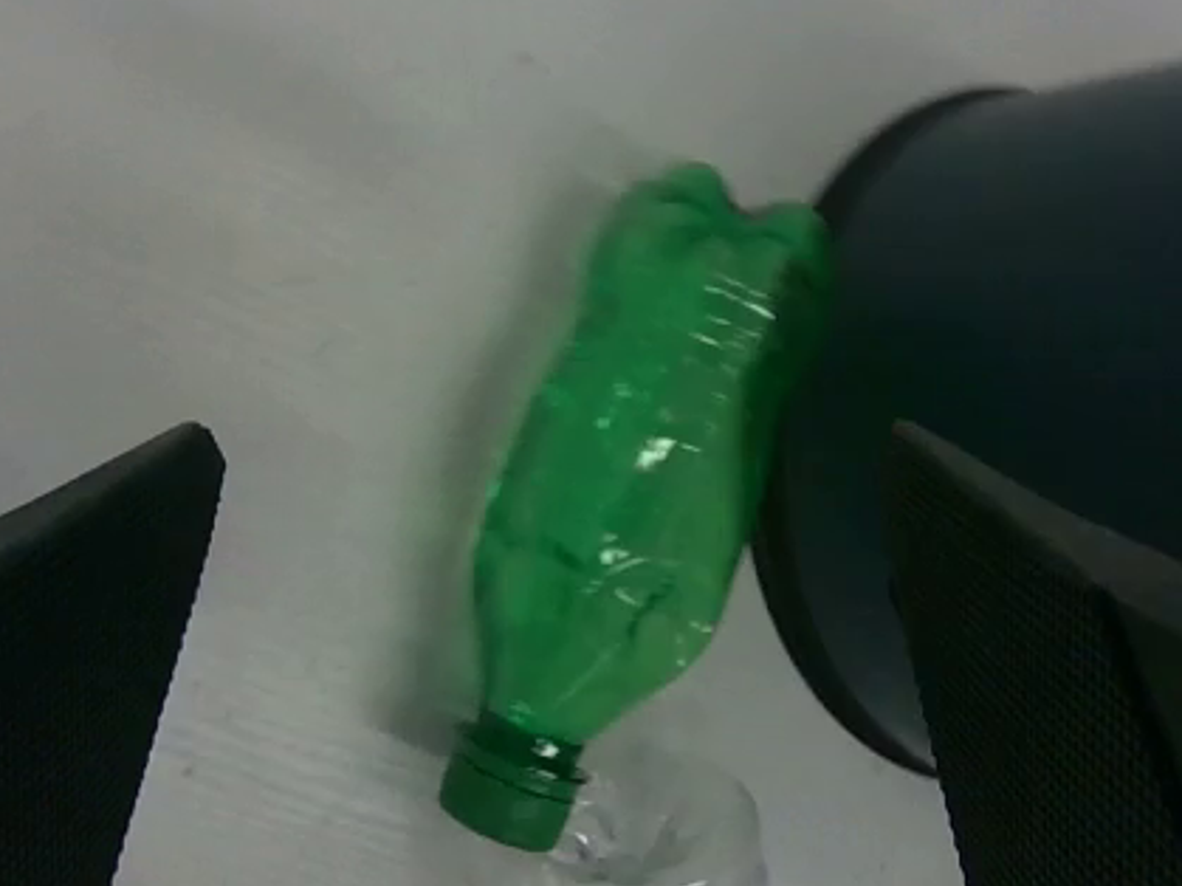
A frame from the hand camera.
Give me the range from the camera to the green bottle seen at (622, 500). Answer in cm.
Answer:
24.6
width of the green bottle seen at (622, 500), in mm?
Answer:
59
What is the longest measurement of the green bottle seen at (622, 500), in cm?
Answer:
15.5
